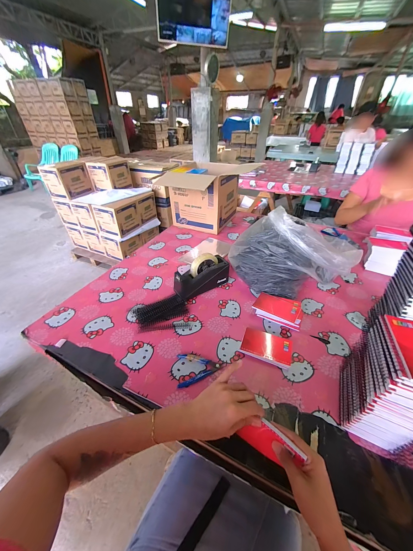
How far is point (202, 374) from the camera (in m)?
0.523
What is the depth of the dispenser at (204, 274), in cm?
74.3
